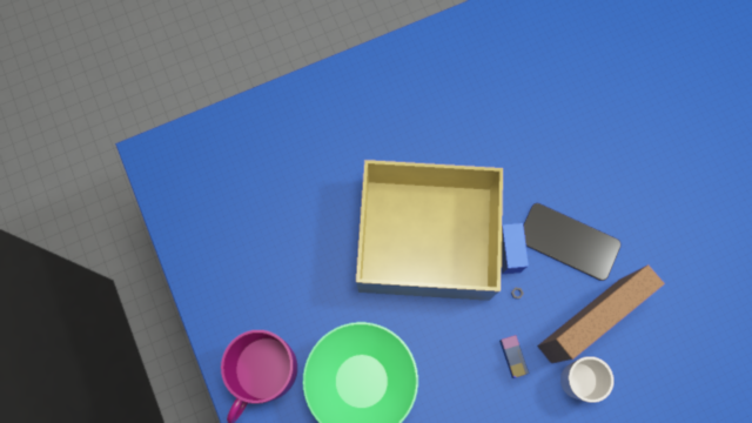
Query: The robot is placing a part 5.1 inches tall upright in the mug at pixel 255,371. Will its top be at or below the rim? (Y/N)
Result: N
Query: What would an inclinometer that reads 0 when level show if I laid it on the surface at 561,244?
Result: ~0 deg
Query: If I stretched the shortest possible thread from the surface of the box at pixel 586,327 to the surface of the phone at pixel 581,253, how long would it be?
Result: ~0.5 inches
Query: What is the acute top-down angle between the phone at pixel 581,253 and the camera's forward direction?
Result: ~63 deg
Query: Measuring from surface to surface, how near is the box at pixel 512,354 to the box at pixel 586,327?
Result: ~1.1 inches
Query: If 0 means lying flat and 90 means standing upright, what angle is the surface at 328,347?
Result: ~59 deg
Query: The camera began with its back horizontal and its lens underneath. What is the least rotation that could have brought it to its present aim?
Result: ~14 deg
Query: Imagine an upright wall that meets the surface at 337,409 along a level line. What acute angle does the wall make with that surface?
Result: ~36 deg
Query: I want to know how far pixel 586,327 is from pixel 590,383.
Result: ~5.7 inches
